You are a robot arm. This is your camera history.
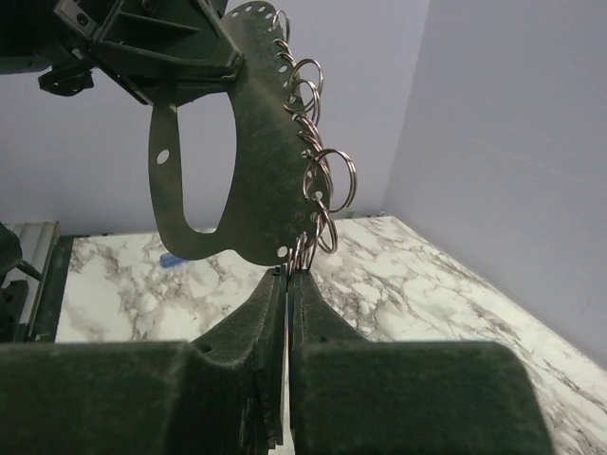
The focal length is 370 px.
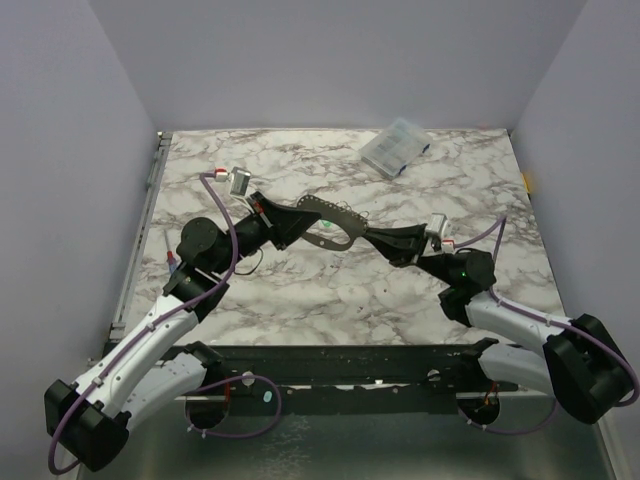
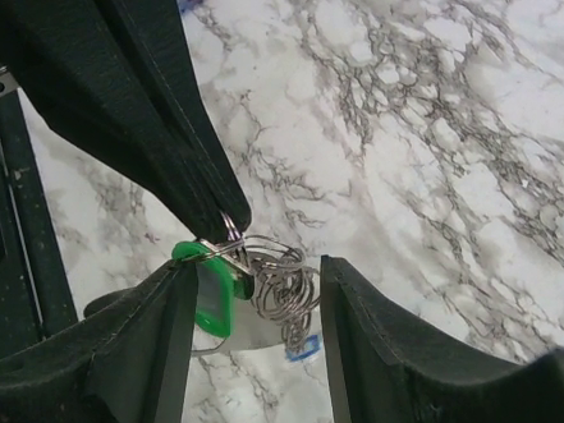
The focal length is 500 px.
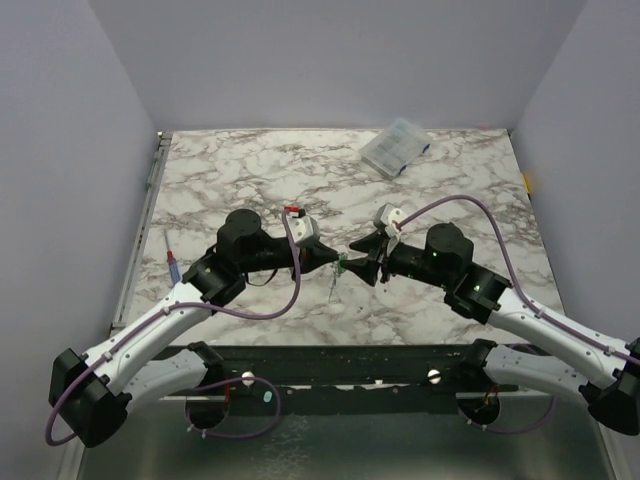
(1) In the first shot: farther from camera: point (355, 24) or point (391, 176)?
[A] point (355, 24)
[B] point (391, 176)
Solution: B
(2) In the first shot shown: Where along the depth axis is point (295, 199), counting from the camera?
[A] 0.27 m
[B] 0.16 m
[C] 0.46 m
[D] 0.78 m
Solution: B
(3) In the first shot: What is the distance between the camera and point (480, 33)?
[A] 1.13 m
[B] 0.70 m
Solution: B
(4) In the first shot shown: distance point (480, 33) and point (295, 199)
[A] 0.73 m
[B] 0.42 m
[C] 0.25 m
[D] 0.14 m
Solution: A
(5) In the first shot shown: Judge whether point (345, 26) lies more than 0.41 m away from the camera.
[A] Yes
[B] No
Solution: A
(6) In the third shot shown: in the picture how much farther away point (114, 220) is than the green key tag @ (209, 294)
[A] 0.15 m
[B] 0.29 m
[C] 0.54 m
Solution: B
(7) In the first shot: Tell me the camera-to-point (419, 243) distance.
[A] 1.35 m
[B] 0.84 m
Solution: B
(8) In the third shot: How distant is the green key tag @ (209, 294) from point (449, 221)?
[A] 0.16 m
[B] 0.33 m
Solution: B
